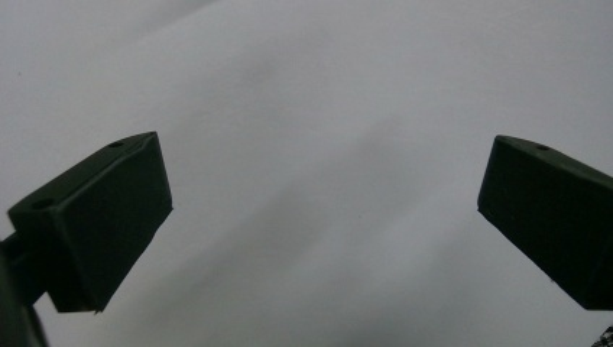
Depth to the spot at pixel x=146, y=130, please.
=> Approx. 0.157 m.
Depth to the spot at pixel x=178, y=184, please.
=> Approx. 0.149 m.
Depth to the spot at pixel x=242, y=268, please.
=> Approx. 0.138 m.
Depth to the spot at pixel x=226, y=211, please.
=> Approx. 0.146 m.
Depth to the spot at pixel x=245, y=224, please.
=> Approx. 0.144 m.
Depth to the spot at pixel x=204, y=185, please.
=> Approx. 0.149 m.
